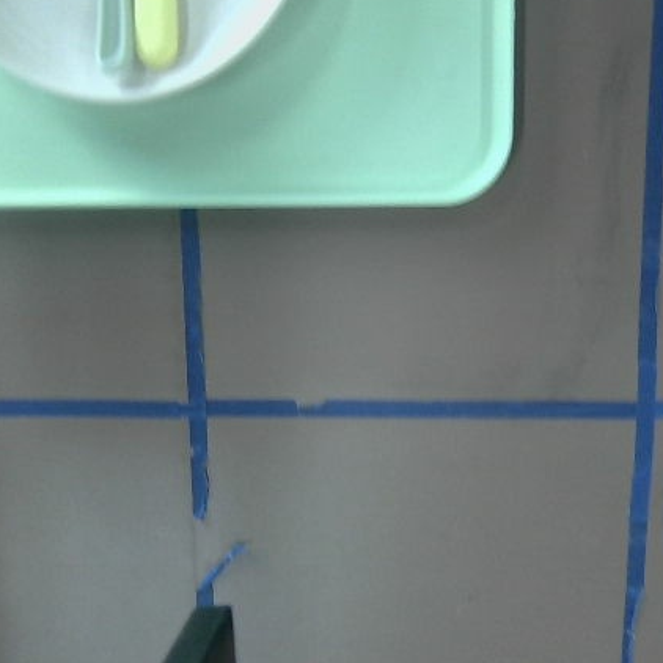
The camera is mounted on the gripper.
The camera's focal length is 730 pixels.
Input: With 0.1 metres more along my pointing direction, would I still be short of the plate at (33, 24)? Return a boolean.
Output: True
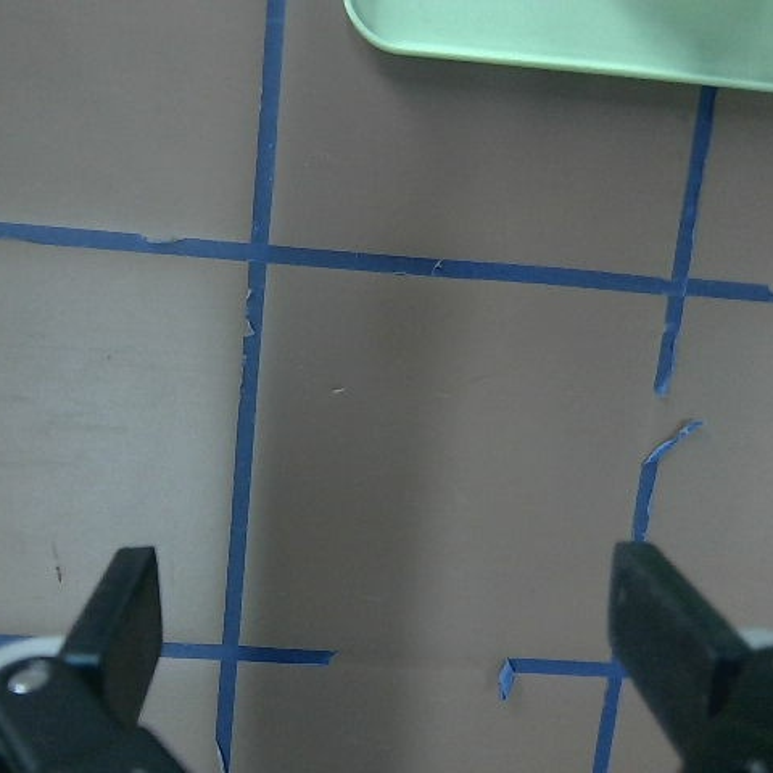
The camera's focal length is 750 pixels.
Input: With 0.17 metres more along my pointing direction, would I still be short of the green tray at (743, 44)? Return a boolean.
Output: True
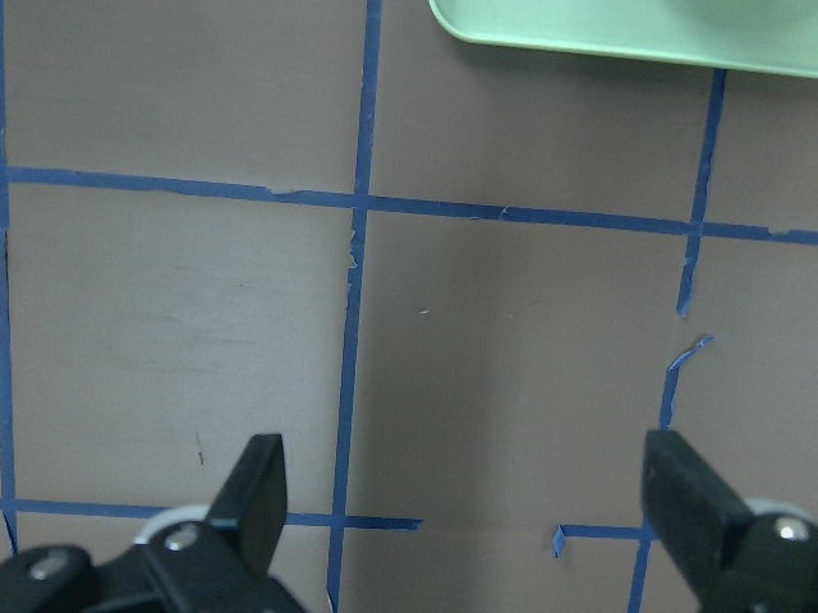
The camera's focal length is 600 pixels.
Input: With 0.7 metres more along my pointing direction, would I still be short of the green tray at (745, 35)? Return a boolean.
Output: False
